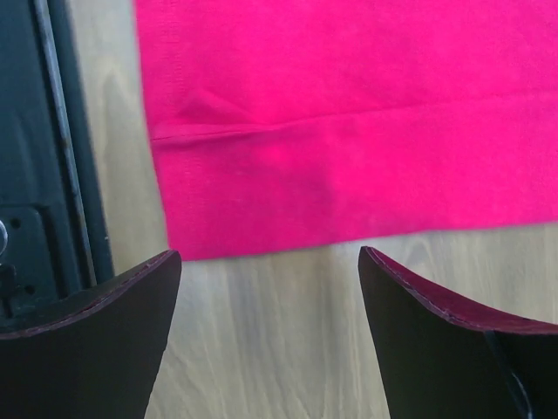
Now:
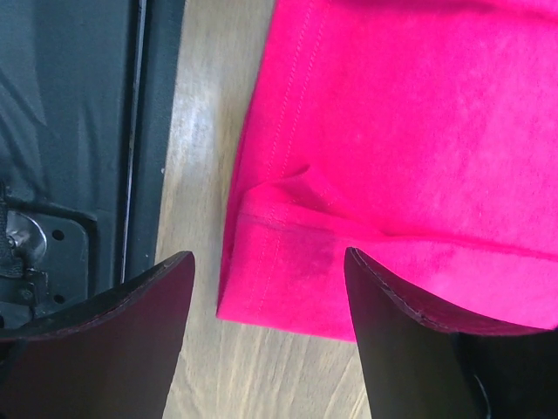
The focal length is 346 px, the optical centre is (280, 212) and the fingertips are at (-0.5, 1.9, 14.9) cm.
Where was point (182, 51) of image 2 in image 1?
[78, 39]
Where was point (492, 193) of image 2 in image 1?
[366, 64]
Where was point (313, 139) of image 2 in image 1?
[196, 70]
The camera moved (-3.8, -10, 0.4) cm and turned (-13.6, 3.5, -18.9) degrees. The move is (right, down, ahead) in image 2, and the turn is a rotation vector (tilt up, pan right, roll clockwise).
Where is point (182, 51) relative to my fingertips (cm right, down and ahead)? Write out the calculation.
In image 1: (78, 39)
Lens distortion: small
Without the rotation = (78, 39) rotated by (13.6, -3.5, 18.9) degrees = (104, -169)
Parallax in y = -169 - 51 = -220 px
Pixels from centre = -169 - 212 = -381 px
Depth = (focal length * move down - pixels from centre * move ahead) / parallax = (346 * (-10) - (-381) * 0.4) / (-220) = (-3460 - (-152.4)) / (-220) = -3307.6 / (-220) = 15.0 cm
Right of the camera = (x - centre x) * depth / focal length = (182 - 280) * 15.0 / 346 = -4.2 cm
Down from the camera = (y - centre y) * depth / focal length = (51 - 212) * 15.0 / 346 = -7.0 cm
From the fingertips = (right, down, depth) - fingertips = (-4.2, -7.0, 15.0) - (-0.5, 1.9, 14.9) = (-3.7, -8.9, 0.1) cm
If I closed now, would that point be between the fingertips? no
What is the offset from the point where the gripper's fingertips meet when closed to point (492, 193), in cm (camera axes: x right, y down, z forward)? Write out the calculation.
In image 1: (366, 64)
Lens distortion: small
Without the rotation = (366, 64) rotated by (13.6, -3.5, 18.9) degrees = (416, -2)
Parallax in y = -2 - 193 = -195 px
Pixels from centre = -2 - 212 = -214 px
Depth = (focal length * move down - pixels from centre * move ahead) / parallax = (346 * (-10) - (-214) * 0.4) / (-195) = (-3460 - (-85.6)) / (-195) = -3374.4 / (-195) = 17.3 cm
Right of the camera = (x - centre x) * depth / focal length = (492 - 280) * 17.3 / 346 = 10.6 cm
Down from the camera = (y - centre y) * depth / focal length = (193 - 212) * 17.3 / 346 = -0.9 cm
From the fingertips = (right, down, depth) - fingertips = (10.6, -0.9, 17.3) - (-0.5, 1.9, 14.9) = (11.1, -2.8, 2.4) cm
If I closed now, would that point be between the fingertips? no
